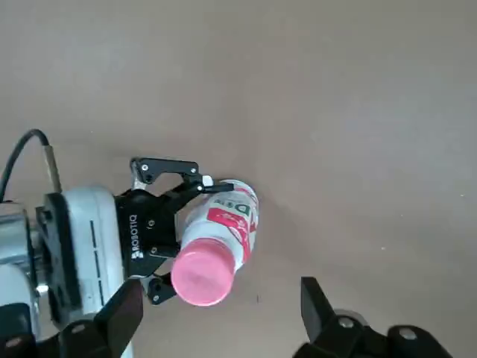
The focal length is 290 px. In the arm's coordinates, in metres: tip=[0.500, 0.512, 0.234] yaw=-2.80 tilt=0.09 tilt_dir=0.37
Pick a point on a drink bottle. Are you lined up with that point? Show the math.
Drink bottle: at (223, 232)
Where the gripper would land: (229, 263)
Error right in the picture ≈ -0.007 m
Error up in the picture ≈ 0.011 m
Picture right, in the arm's axes = (cos(yaw), sin(yaw)) = (cos(-2.80), sin(-2.80)) = (-0.942, -0.335)
Picture up, in the arm's axes = (-sin(yaw), cos(yaw)) = (0.335, -0.942)
Move = error right * picture right + error up * picture up = -0.007 * (-0.942, -0.335) + 0.011 * (0.335, -0.942) = (0.010, -0.008) m
New position = tip + move = (0.500, 0.512) + (0.010, -0.008) = (0.510, 0.504) m
Distance to move = sqrt(0.010^2 + (-0.008)^2) = 0.013 m
Lined up (within 0.02 m)? 0.013 < 0.02, so yes
